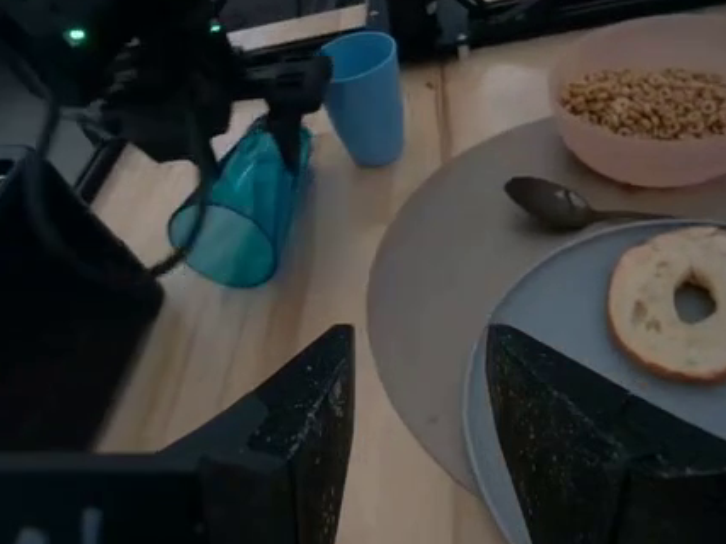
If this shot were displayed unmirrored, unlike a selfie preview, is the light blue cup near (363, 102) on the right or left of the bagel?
left
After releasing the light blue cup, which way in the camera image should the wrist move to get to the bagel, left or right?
right
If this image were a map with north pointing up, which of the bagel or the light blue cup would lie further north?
the light blue cup
